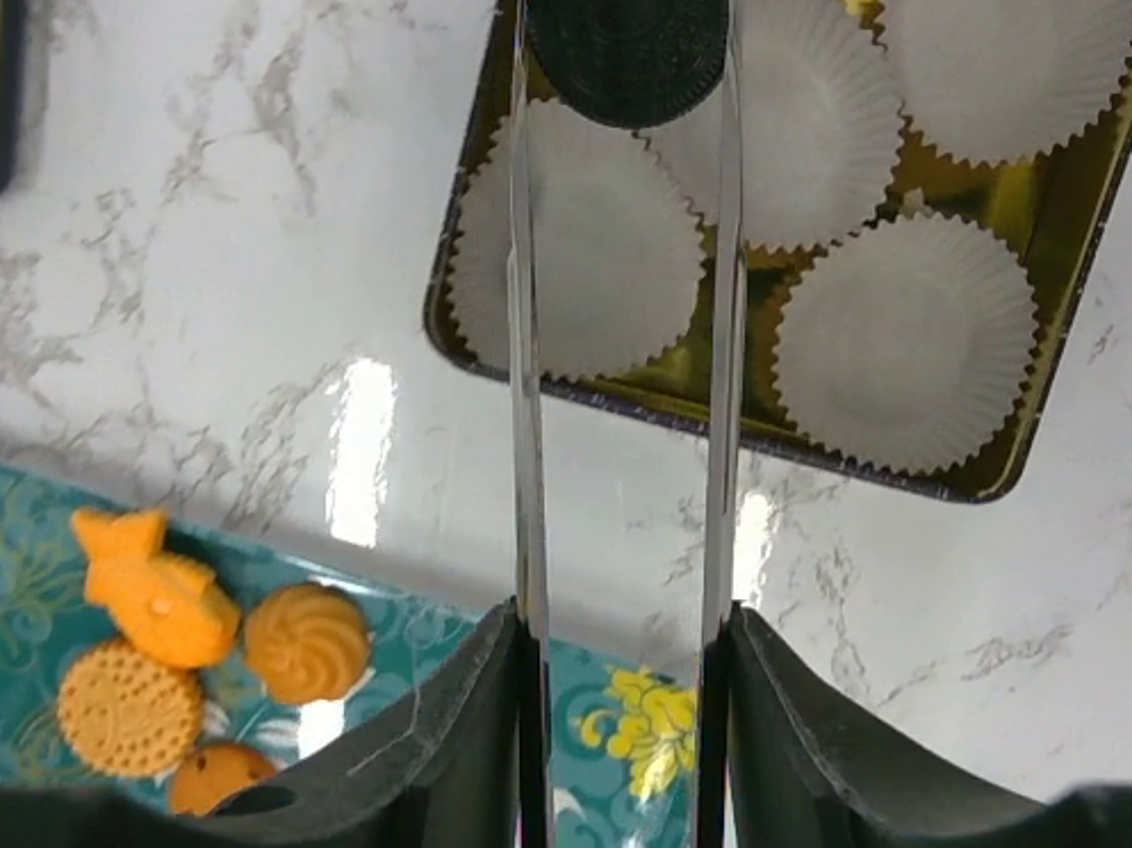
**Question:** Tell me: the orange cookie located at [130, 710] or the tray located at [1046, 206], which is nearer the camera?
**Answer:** The tray.

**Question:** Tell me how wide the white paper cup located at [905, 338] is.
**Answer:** About 7.2 centimeters.

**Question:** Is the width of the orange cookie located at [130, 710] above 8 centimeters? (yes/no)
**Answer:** No.

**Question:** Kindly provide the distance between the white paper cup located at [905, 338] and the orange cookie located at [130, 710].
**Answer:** About 27.7 centimeters.

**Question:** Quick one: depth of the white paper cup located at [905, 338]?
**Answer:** About 25.7 centimeters.

